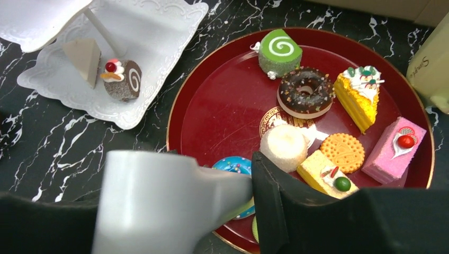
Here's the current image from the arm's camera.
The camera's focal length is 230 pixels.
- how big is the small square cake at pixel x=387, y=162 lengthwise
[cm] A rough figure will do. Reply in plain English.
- The span of the small square cake at pixel x=387, y=162 along its longest direction is 7 centimeters.
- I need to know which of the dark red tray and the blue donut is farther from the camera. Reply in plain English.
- Of the pair the dark red tray and the blue donut, the one farther out is the dark red tray.
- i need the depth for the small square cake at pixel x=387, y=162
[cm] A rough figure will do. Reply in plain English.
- In camera coordinates, the small square cake at pixel x=387, y=162 has a depth of 23 centimeters.
